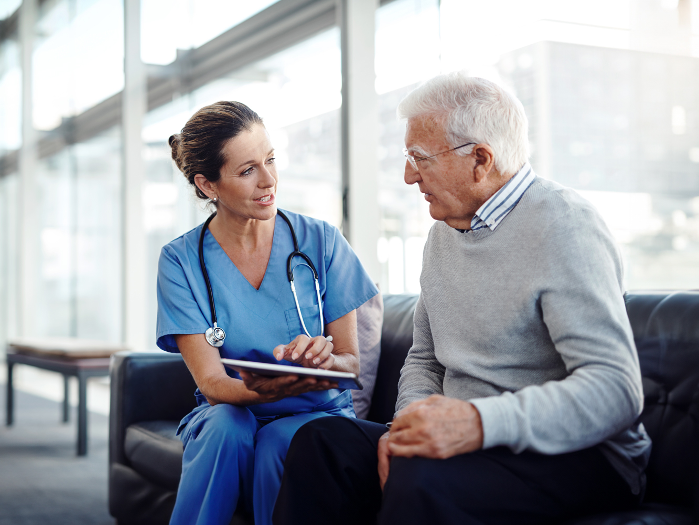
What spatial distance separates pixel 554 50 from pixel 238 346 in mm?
1624

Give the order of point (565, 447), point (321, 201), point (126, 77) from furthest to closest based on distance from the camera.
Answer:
point (126, 77), point (321, 201), point (565, 447)

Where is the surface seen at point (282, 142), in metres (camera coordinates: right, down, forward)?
(-0.39, -0.70, 4.05)

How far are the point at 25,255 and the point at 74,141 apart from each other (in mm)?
1225

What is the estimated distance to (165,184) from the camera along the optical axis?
5.02 m

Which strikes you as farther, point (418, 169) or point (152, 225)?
point (152, 225)

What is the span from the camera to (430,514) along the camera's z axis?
1038 mm

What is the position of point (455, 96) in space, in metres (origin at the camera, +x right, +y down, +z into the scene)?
(0.20, -0.31, 1.29)

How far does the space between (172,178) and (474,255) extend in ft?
13.4

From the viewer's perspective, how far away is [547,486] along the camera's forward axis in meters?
1.10

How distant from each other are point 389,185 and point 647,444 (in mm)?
2172

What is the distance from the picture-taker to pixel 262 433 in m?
1.51

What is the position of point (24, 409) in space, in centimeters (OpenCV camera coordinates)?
(-236, 107, 501)

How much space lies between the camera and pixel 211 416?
148cm

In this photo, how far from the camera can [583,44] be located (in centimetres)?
239

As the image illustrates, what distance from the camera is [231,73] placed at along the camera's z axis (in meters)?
4.40

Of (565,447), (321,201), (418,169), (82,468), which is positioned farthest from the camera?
(321,201)

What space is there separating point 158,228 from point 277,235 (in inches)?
137

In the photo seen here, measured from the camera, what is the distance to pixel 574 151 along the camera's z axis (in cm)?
242

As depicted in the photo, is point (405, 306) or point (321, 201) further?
point (321, 201)

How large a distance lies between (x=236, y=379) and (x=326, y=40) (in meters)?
2.59

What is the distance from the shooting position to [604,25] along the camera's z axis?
2.34 metres

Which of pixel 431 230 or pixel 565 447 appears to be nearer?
pixel 565 447
